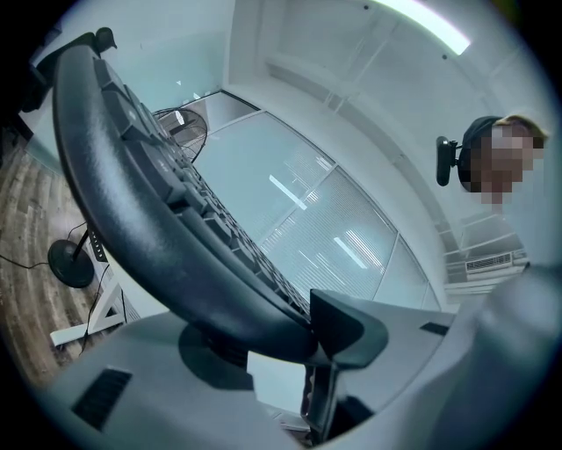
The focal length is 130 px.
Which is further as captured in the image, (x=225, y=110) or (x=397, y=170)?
(x=397, y=170)

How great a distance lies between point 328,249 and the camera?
38.11 inches

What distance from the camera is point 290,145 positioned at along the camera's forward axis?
1.170 meters

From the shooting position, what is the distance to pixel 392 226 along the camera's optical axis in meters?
1.232

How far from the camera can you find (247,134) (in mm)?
1087

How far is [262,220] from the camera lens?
917 millimetres

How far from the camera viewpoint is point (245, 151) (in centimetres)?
103.2

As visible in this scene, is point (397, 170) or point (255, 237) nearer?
point (255, 237)

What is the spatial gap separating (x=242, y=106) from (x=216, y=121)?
0.413 metres

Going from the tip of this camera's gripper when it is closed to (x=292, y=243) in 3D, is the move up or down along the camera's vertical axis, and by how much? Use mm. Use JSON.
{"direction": "down", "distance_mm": 59}

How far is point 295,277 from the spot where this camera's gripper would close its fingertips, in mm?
802

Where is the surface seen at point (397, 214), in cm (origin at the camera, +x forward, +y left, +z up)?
(129.0, -139.8, 14.5)

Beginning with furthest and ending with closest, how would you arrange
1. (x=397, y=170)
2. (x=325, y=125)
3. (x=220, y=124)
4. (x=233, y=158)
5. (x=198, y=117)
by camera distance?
(x=397, y=170) → (x=325, y=125) → (x=220, y=124) → (x=233, y=158) → (x=198, y=117)

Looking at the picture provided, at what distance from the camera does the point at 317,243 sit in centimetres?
96.0

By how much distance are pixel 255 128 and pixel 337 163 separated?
0.905 metres

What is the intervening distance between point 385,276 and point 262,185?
1.382 meters

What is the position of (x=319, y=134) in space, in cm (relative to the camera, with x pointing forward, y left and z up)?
(128.7, -43.2, 104.9)

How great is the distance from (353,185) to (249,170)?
40.26 inches

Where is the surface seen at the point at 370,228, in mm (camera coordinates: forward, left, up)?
(1134, -856, -11)

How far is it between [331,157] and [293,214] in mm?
783

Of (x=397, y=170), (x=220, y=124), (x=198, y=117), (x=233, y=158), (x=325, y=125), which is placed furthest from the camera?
(x=397, y=170)

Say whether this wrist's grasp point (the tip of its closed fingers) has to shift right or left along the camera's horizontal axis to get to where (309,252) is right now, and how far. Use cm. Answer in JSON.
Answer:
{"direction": "right", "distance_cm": 19.7}

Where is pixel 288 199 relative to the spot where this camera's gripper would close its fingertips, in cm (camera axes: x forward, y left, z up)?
(89.7, -5.1, 26.8)

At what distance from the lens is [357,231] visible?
1083mm

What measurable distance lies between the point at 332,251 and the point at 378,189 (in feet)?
3.366

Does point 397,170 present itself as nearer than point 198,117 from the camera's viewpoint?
No

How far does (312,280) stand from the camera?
87.3 cm
